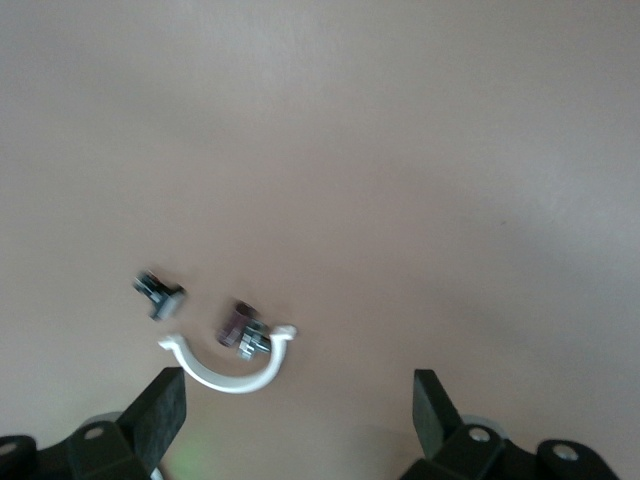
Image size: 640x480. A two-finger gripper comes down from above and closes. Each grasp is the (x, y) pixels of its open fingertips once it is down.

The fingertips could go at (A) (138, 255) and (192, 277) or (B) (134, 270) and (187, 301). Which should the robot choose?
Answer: B

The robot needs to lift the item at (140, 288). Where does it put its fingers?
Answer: [[132, 283], [184, 304]]

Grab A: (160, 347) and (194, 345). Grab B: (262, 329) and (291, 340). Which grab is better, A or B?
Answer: A

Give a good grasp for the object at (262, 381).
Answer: [[238, 365], [248, 398]]

